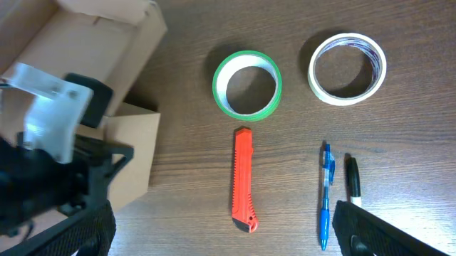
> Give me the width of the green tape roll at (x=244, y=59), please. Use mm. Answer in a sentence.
The green tape roll at (x=244, y=59) has a width of 88 mm.
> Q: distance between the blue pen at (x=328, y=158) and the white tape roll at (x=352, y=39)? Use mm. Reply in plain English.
Straight-line distance, the blue pen at (x=328, y=158) to the white tape roll at (x=352, y=39): 160 mm.
